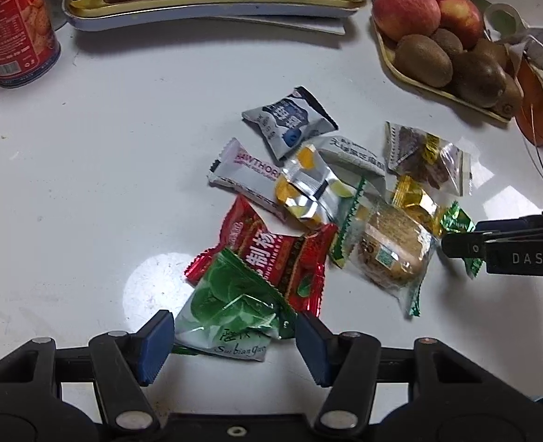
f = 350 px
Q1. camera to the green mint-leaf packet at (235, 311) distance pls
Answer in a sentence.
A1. The range from the camera to the green mint-leaf packet at (235, 311) is 183 mm.

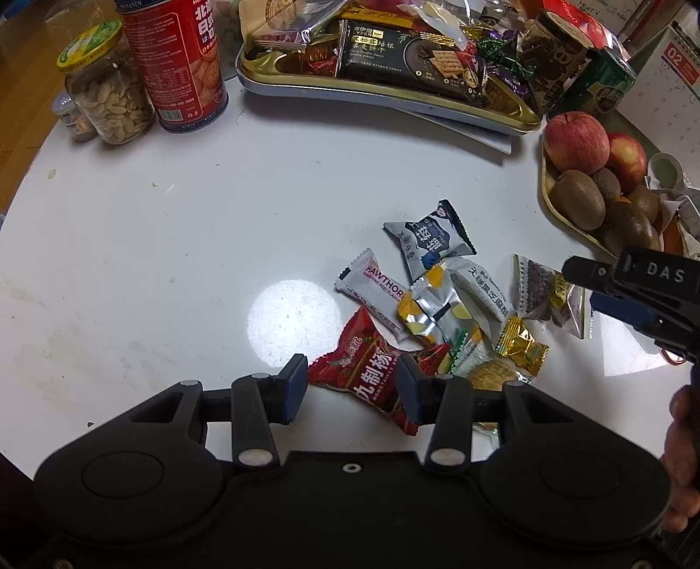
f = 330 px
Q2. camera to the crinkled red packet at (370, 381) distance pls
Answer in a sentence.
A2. The range from the camera to the crinkled red packet at (370, 381) is 188 mm.

